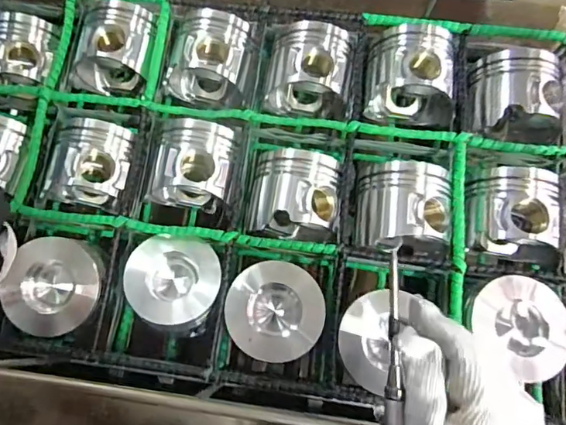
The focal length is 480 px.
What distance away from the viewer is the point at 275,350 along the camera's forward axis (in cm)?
53.2

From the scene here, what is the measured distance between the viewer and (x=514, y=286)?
541 mm

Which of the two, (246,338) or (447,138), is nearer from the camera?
(246,338)

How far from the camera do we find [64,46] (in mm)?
621

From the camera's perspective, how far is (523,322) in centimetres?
56.1

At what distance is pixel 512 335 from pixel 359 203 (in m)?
0.23

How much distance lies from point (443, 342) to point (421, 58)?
391mm

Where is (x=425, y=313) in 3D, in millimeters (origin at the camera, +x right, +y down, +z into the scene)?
(97, 70, 339)

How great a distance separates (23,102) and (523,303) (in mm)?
691

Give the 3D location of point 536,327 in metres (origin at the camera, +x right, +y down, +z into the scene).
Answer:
(0.275, 0.125, 0.544)

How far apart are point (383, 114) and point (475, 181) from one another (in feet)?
0.50

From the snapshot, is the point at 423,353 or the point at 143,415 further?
the point at 143,415

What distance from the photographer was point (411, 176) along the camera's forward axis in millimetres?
584

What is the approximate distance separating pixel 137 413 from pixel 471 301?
1.331 ft

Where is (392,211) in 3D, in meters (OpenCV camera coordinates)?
(0.127, -0.001, 0.576)

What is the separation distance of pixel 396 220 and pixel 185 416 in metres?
0.34

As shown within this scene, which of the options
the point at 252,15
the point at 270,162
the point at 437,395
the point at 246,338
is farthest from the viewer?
the point at 252,15

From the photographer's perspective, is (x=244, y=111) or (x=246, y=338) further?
(x=244, y=111)

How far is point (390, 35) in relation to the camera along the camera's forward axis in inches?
24.95

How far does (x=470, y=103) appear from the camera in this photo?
635 millimetres

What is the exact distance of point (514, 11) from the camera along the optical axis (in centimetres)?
72.7

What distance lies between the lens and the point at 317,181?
1.908 feet

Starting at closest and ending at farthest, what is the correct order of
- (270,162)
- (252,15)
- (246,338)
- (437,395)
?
1. (437,395)
2. (246,338)
3. (270,162)
4. (252,15)
